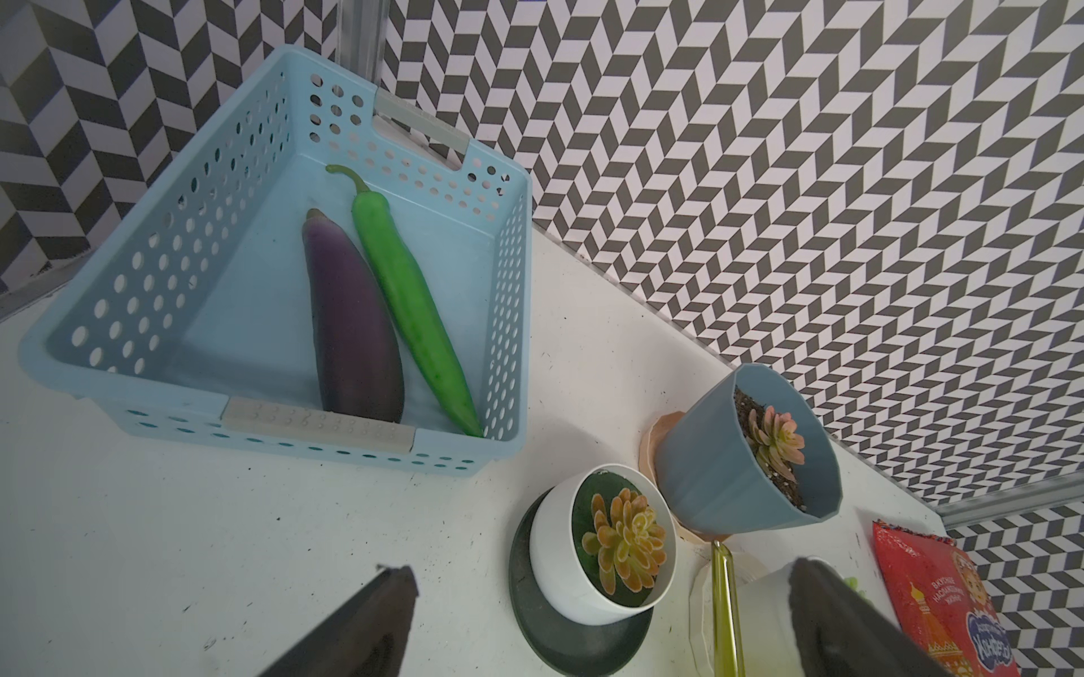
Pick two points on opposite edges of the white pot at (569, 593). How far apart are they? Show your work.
Real size ≈ 11.2 cm
Opposite edges: (533, 572), (672, 519)
Size in pixels = √((672 − 533)² + (572 − 519)²) = 149 px
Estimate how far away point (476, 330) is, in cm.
38.3
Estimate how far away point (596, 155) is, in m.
0.450
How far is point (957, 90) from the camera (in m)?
0.347
